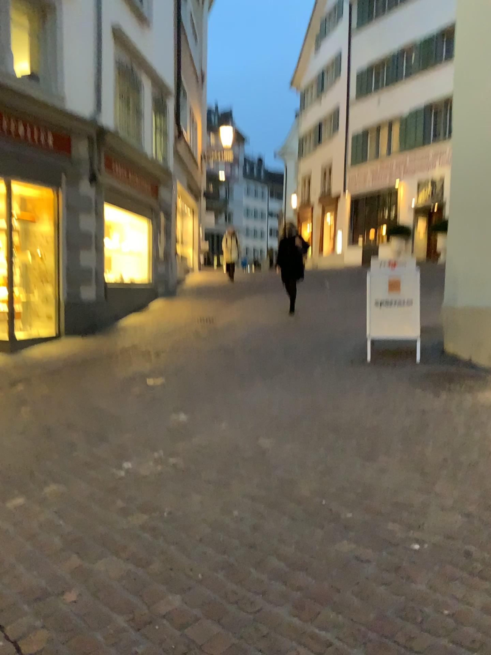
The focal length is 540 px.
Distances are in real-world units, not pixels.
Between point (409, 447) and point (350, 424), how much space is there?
20.6 inches

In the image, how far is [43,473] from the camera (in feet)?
10.7

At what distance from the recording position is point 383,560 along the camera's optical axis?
83.3 inches

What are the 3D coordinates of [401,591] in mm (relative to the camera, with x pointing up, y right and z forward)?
(-974, 565, 1944)

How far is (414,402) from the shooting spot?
13.3ft

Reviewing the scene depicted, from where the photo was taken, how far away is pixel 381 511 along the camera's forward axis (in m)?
2.50

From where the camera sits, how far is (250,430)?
3.73 meters

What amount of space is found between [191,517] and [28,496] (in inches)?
39.5

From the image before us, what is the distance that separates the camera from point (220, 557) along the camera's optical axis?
87.9 inches

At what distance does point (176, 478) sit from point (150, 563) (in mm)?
808

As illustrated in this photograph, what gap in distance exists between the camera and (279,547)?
2266 millimetres

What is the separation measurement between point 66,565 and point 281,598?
927mm

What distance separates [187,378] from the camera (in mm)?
4836

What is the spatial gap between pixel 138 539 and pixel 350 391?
7.63 ft

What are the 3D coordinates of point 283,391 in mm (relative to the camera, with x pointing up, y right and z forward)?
(-576, 319, 4375)

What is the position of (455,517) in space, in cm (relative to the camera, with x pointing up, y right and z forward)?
(-89, 95, 244)

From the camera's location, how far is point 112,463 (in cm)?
335
